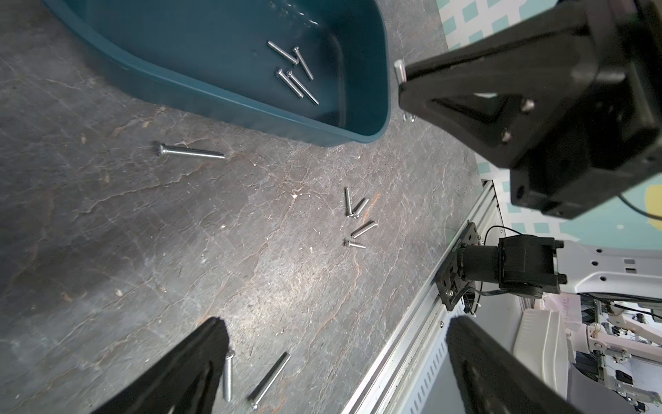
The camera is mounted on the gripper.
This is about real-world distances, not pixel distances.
Operator: What distance separates the point at (148, 254) from the point at (541, 191)? Roughly is fine. Write numbers in words.
Robot: Twenty-four centimetres
Operator: How far into the scene is the point at (100, 210), counting from the camera? Roughly is fine. Write numbers in words.
Robot: Fourteen centimetres
Operator: What's the depth to the point at (443, 184)? Roughly is fine. Write numbers in words.
Robot: Forty-five centimetres
Operator: How far does the point at (324, 160) lie from the point of view of this shot? Roughly is fine. Write numbers in words.
Robot: Twenty-six centimetres
Operator: What is the true 3D distance from the point at (100, 210) to the point at (443, 184)? Roughly is fine. Write numbers in words.
Robot: Forty-seven centimetres
